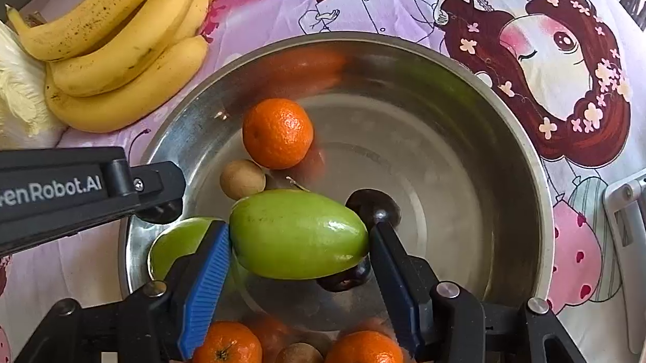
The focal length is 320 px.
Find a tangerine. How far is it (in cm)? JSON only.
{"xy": [278, 131], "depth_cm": 16.9}
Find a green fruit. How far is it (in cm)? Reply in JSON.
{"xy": [284, 232], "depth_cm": 11.2}
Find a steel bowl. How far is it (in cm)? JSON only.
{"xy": [405, 122], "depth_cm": 18.4}
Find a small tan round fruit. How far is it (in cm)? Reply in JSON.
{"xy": [243, 179], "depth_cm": 17.8}
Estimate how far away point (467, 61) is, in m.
0.18
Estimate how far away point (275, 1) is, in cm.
27.3
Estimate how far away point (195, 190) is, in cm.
20.3
